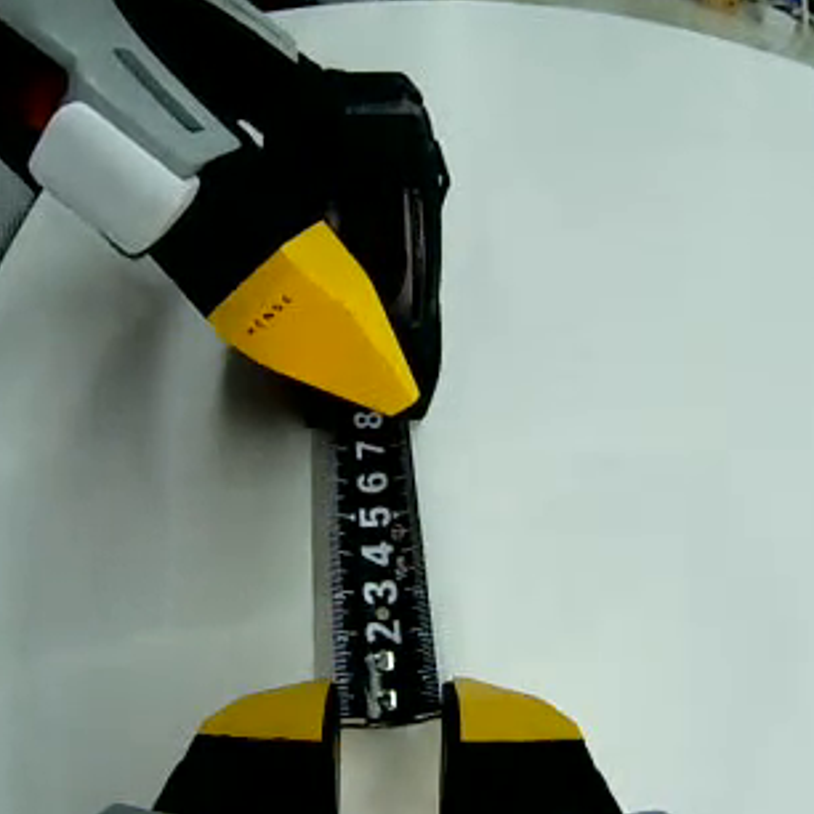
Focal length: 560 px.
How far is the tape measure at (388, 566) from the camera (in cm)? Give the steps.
Actual size: about 2.2 cm
Endpoints: (329, 570), (425, 564)
Apparent size = sqrt((425 - 329)^2 + (570 - 564)^2) = 96 px
Depth = focal length * actual size / apparent size = 560 * 2.2 / 96 = 12.8 cm
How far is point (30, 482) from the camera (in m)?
0.166
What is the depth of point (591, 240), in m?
0.228
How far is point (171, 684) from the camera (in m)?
0.133
